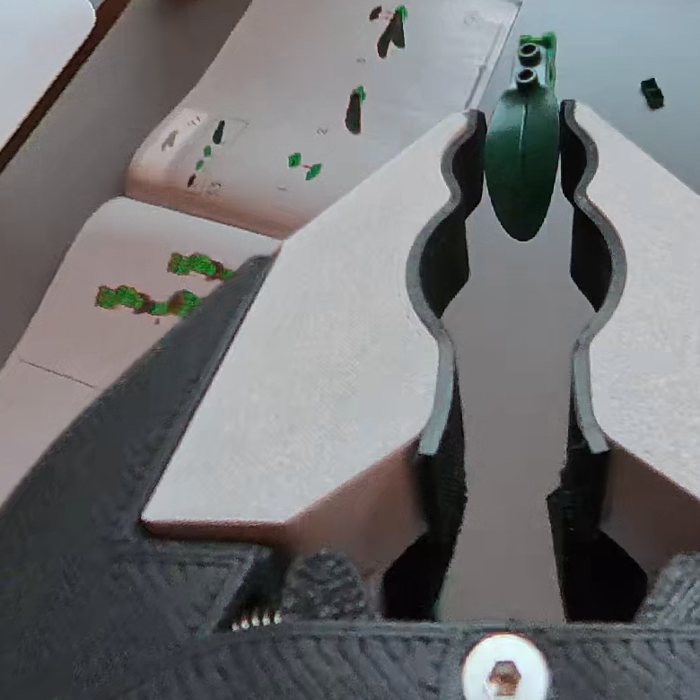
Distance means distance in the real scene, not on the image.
d(pixel column 510, row 345, pixel column 531, row 150): 8.6 inches
Euclidean distance pixel column 204, row 356 to pixel column 302, row 321: 0.4 inches
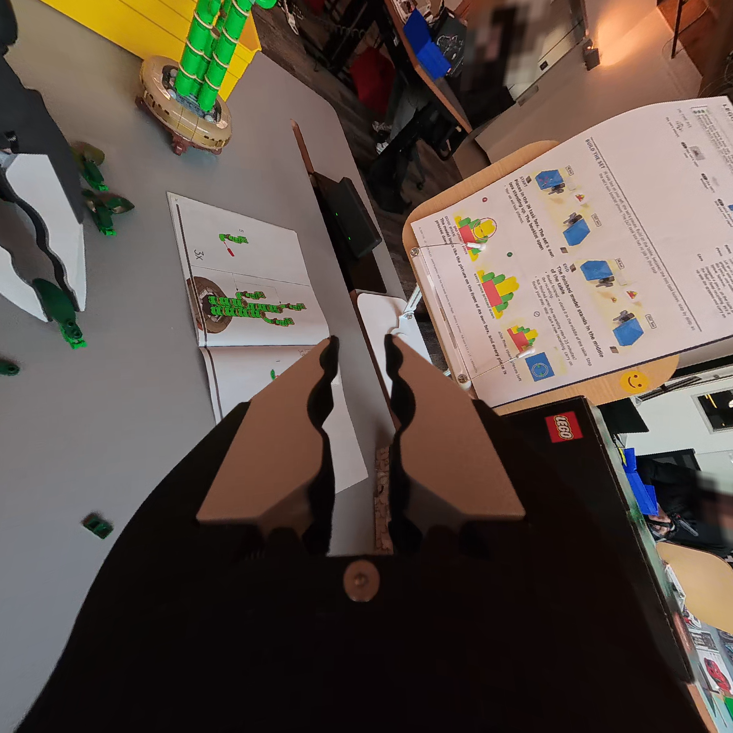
d(pixel column 267, row 117, pixel column 197, row 118): 9.8 inches
Euclidean distance pixel column 357, row 714 to pixel column 286, row 273: 18.1 inches
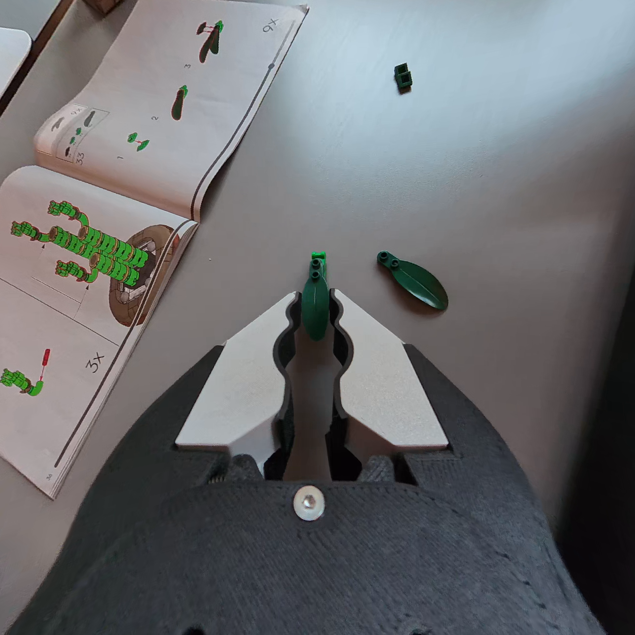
d(pixel column 301, row 583, pixel column 470, row 199): 7.2 inches
Euclidean distance pixel column 380, row 543 to pixel column 561, row 426: 5.2 inches
